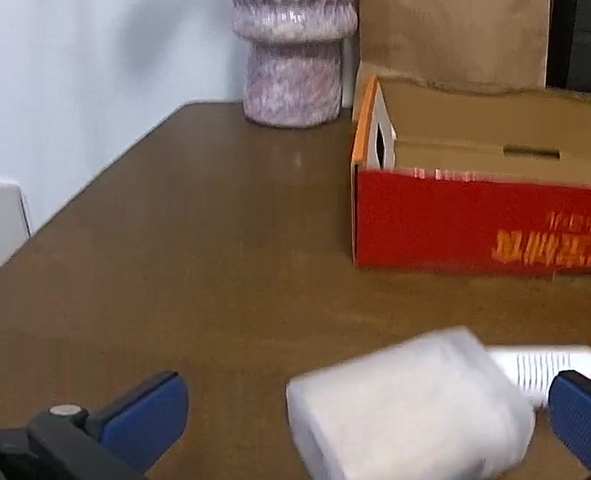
Please tell me the depth of point column 345, row 228 as seen from the camera. Measure in mm. Format: JSON -> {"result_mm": 408}
Which of these two is further from the camera: point column 71, row 71, the red carton at column 563, row 231? Format: JSON -> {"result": "point column 71, row 71"}
Find the distance between point column 577, row 154 and the camera. Measure in mm. Format: JSON -> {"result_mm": 515}
